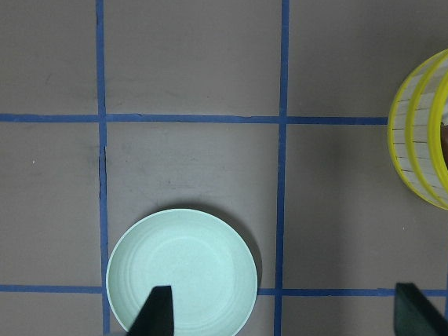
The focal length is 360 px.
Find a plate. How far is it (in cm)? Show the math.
Position in the image: (182, 275)
Opposite edges: (113, 248), (253, 309)
Size in the image = sqrt((253 - 113)**2 + (309 - 248)**2) = 153 px
Actual size ~ 20.1 cm
Distance = focal length * actual size / size in the image = 360 * 20.1 / 153 = 47.3 cm
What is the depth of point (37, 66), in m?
0.480
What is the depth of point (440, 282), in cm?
50.9
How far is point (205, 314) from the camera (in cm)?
50.6
